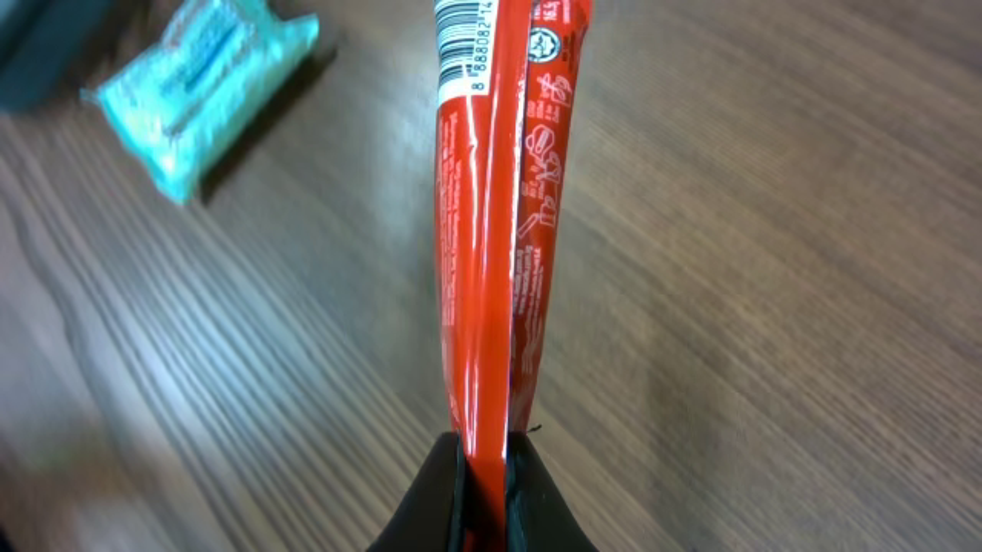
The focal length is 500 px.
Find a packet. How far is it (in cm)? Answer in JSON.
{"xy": [186, 97], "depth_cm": 27.0}
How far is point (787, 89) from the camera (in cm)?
22.8
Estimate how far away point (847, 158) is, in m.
0.22
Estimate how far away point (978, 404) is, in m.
0.19
